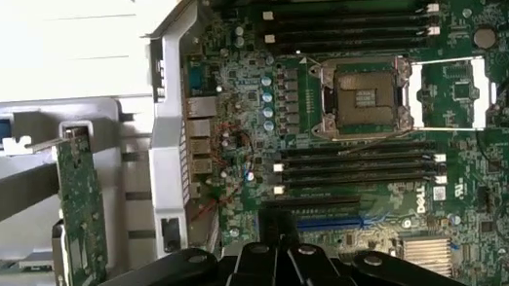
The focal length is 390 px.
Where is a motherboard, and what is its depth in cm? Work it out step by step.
Location: (355, 117)
Opposite edges: (346, 2), (353, 252)
Span in pixels = sqrt((353 - 346)**2 + (252 - 2)**2) = 250 px
Actual span ~ 23.5 cm
Distance = focal length * actual span / span in pixels = 390 * 23.5 / 250 = 36.7 cm
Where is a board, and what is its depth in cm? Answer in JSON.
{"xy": [266, 92], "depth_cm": 35.2}
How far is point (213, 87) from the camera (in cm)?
35.5
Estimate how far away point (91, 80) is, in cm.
37.8
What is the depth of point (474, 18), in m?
0.351
